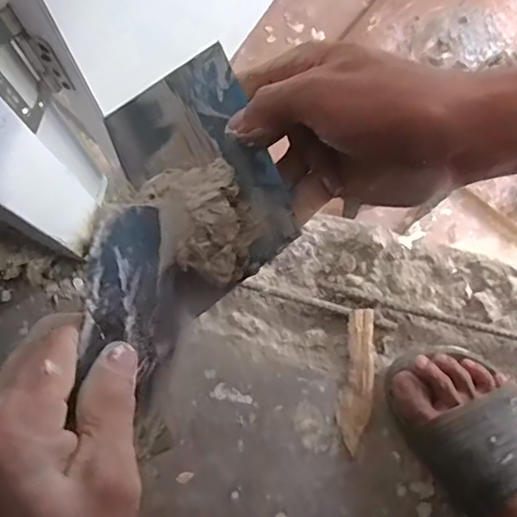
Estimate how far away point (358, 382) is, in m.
0.560
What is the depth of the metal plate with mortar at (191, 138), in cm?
30.9
